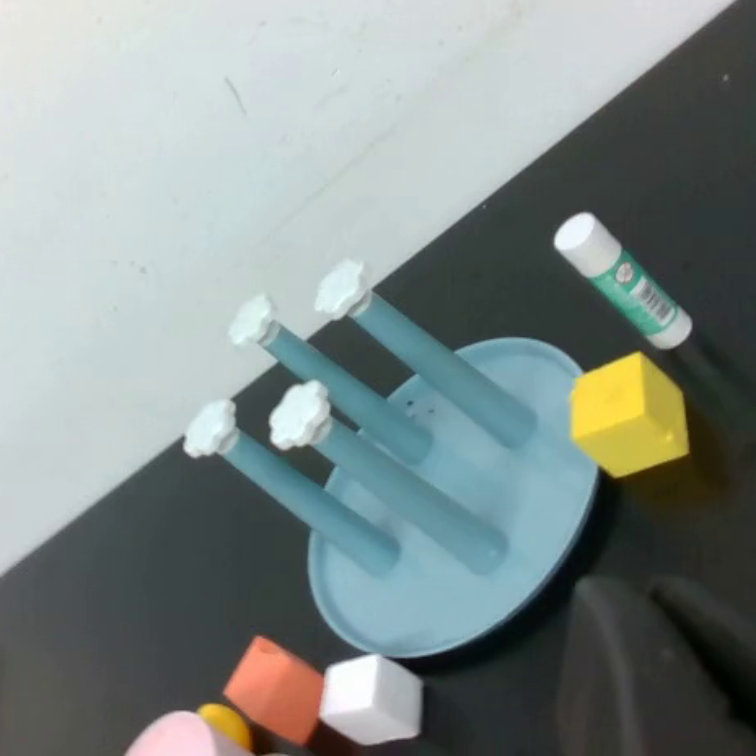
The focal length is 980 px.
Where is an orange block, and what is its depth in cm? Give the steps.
Position in the image: (276, 690)
Opposite edges: (259, 724), (298, 659)
Size in the image = √((298 - 259)² + (724 - 659)²) = 76 px
Real size ≈ 3.3 cm
Depth = focal length × real size / size in the image = 980 × 3.3 / 76 = 42.6 cm
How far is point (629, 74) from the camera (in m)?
0.544
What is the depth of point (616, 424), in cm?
38.3
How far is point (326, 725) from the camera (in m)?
0.442
